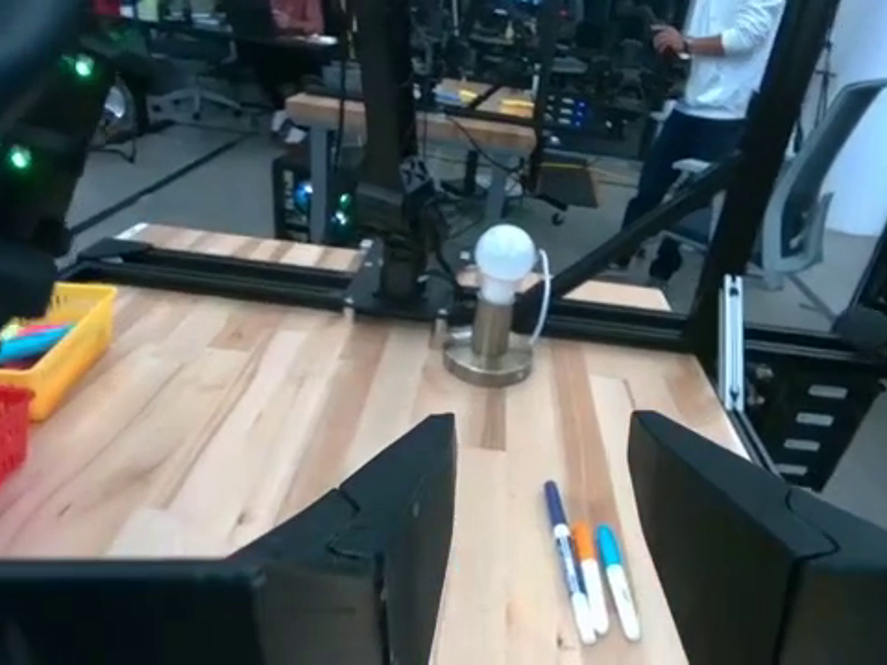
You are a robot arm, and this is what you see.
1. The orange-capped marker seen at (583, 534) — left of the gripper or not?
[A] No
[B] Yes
[A] No
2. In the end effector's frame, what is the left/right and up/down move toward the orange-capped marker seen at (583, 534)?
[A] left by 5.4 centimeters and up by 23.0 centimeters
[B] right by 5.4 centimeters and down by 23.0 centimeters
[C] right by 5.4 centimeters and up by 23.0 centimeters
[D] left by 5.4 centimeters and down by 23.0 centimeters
[B] right by 5.4 centimeters and down by 23.0 centimeters
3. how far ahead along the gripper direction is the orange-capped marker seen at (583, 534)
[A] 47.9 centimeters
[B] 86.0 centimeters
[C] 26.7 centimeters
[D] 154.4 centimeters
[C] 26.7 centimeters
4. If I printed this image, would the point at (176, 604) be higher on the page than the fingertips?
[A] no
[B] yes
[A] no
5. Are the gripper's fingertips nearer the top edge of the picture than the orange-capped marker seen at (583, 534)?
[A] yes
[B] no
[A] yes
